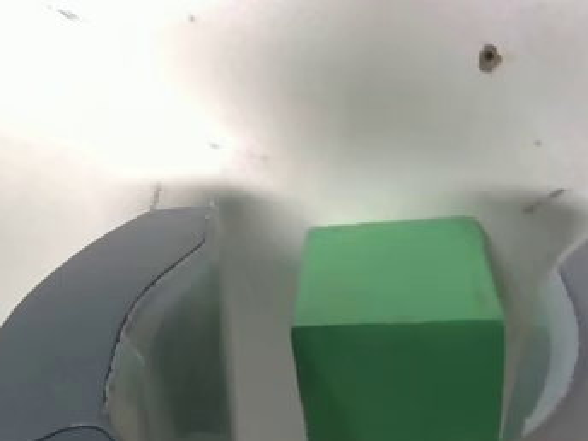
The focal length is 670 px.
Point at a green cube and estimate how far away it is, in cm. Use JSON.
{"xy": [399, 334], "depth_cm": 12.8}
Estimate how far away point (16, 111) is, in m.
0.160
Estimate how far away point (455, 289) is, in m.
0.132
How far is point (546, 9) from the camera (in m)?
0.127
